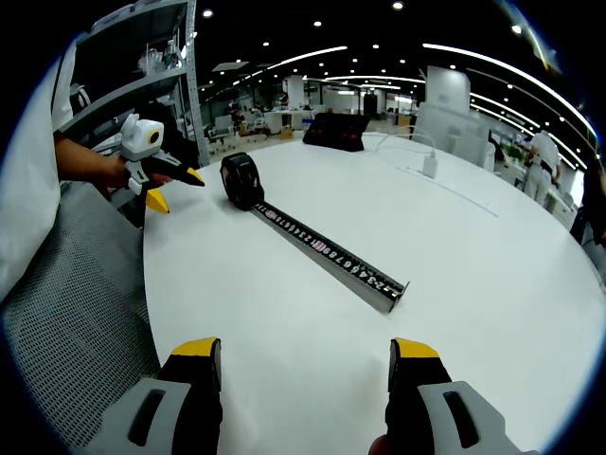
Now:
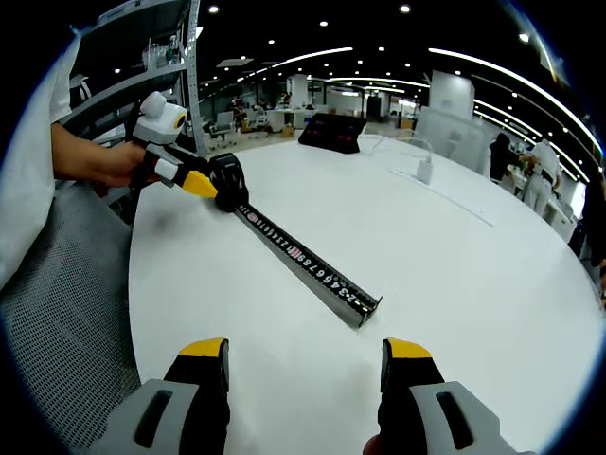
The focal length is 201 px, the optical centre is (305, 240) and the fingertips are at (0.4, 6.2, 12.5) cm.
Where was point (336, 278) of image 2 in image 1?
[363, 267]
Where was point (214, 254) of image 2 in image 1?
[230, 252]
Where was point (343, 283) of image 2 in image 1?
[370, 272]
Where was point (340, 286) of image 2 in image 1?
[368, 275]
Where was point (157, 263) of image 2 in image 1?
[172, 264]
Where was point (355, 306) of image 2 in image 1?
[385, 292]
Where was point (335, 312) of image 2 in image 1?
[365, 300]
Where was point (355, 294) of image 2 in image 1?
[383, 281]
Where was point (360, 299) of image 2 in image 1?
[388, 286]
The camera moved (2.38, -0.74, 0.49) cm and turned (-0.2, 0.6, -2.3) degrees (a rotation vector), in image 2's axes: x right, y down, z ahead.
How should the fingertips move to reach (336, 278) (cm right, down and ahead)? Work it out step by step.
Match in image 1: (363, 267)
Lens distortion: small
Corrected for the turn = (363, 267) rotated by (0.2, -0.6, 2.3) degrees = (360, 268)
Disparity in x = 360 - 336 = 24 px
Pixels from centre = 360 - 305 = 55 px
Depth = (focal length * move right - pixels from centre * move ahead) / disparity = (201 * 2.38 - 55 * 0.49) / 24 = (478.38 - 26.95) / 24 = 451.43 / 24 = 18.8 cm
Right of the camera = (x - centre x) * depth / focal length = (336 - 305) * 18.8 / 201 = 2.9 cm
Down from the camera = (y - centre y) * depth / focal length = (278 - 240) * 18.8 / 201 = 3.6 cm
Offset = (right, down, depth) - fingertips = (2.9, 3.6, 18.8) - (0.4, 6.2, 12.5) = (2.5, -2.6, 6.3) cm
Between the fingers? no
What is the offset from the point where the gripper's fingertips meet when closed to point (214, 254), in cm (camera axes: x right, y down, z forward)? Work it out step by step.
Match in image 1: (230, 252)
Lens distortion: too large to triangulate
Depth: about 22.6 cm
Right of the camera: about -11.0 cm
Down from the camera: about 1.7 cm
Offset = (right, down, depth) - fingertips = (-11.0, 1.7, 22.6) - (0.4, 6.2, 12.5) = (-11.4, -4.5, 10.1) cm
Between the fingers? no
